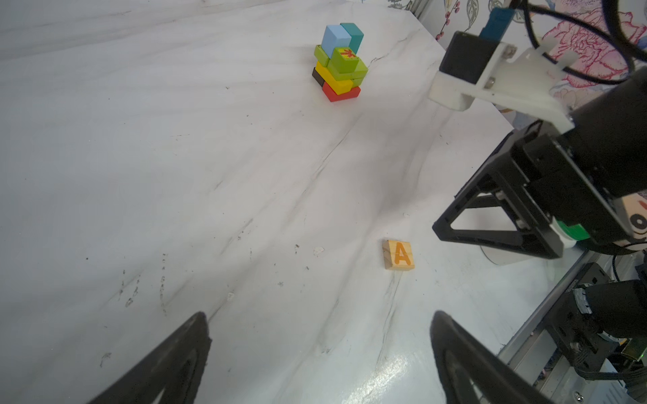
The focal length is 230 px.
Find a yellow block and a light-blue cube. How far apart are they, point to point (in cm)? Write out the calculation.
Yellow block: pixel (342, 86), depth ≈ 35.6 cm
Light-blue cube: pixel (338, 38), depth ≈ 32.5 cm
Difference across the image ≈ 5.1 cm
Depth difference = 35.6 - 32.5 = 3.1 cm
Straight-line distance = sqrt(difference across the image^2 + depth difference^2) = sqrt(5.1^2 + 3.1^2) = 6.0 cm
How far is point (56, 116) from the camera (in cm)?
22.8
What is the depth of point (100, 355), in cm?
16.2
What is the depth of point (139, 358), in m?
0.168
